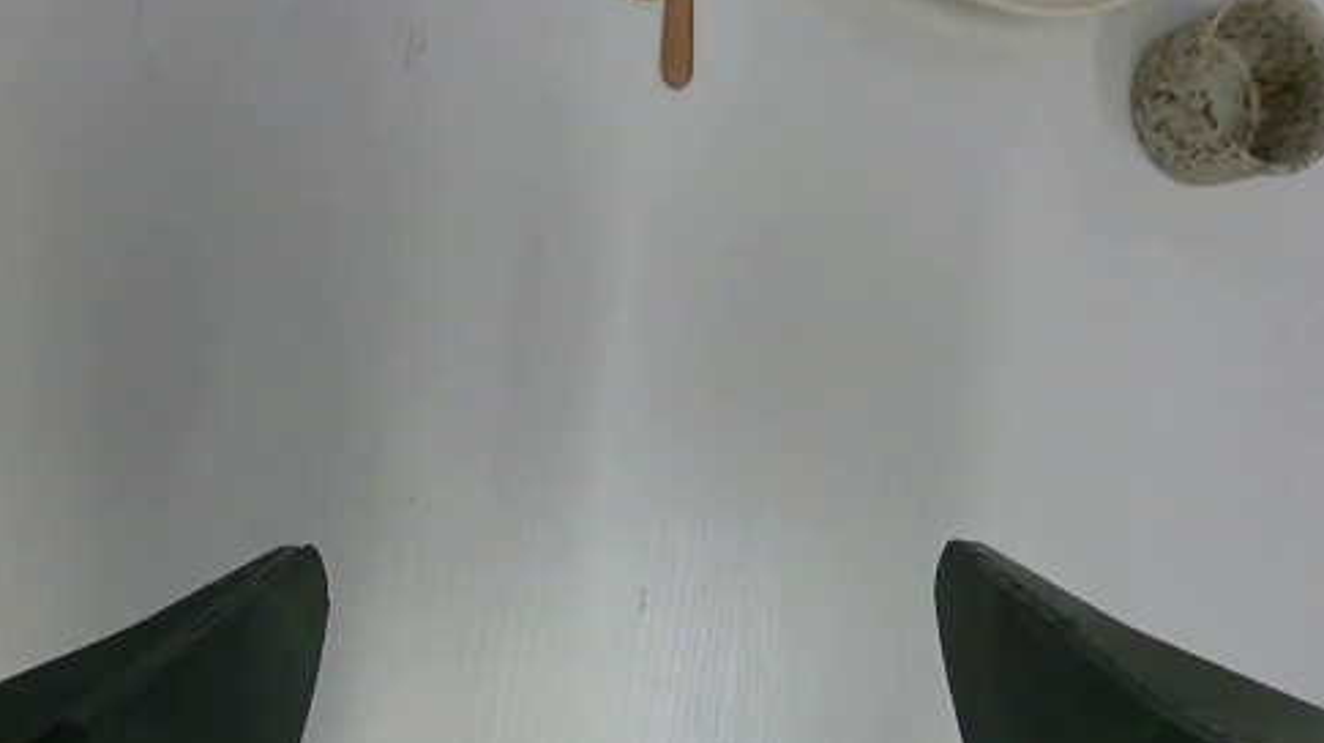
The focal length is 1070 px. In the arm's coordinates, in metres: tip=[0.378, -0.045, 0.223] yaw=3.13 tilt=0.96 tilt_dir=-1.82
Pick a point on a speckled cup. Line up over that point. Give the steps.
Speckled cup: pixel (1240, 91)
Spot straight below the gripper: (434, 526)
Error right in the image ~ 0.326 m
Error up in the image ~ 0.175 m
Image right, in the arm's axes = (cos(yaw), sin(yaw)) = (cos(3.13), sin(3.13)) = (-1.000, 0.012)
Image up, in the arm's axes = (-sin(yaw), cos(yaw)) = (-0.012, -1.000)
Move = error right * image right + error up * image up = 0.326 * (-1.000, 0.012) + 0.175 * (-0.012, -1.000) = (-0.328, -0.171) m
Target = tip + move = (0.378, -0.045) + (-0.328, -0.171) = (0.050, -0.216) m
Distance to move = sqrt((-0.328)**2 + (-0.171)**2) = 0.370 m
Lined up already (within 0.02 m)? 0.370 >= 0.02, so no
